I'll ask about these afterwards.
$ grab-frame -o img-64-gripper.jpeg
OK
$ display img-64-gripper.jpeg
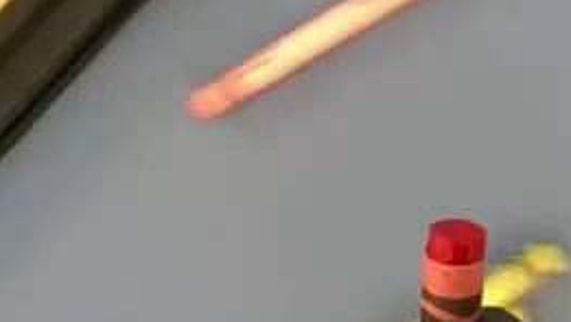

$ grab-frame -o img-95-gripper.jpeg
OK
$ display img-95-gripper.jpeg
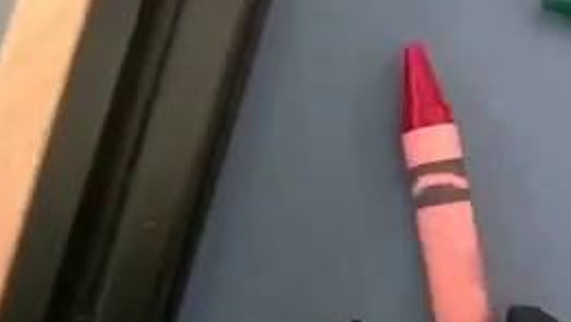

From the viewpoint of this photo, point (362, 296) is 11 centimetres away.
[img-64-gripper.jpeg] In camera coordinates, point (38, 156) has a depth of 21 centimetres.
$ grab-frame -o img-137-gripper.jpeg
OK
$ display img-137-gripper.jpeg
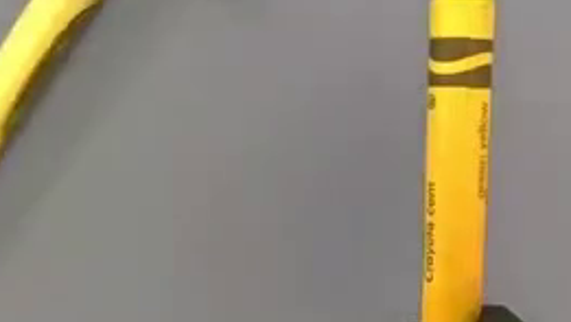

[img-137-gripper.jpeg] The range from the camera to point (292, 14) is 13 centimetres.
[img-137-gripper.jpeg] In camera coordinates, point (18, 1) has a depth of 13 centimetres.
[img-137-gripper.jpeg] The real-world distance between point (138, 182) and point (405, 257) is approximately 5 centimetres.
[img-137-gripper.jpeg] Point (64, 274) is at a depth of 14 centimetres.
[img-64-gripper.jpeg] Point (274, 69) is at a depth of 19 centimetres.
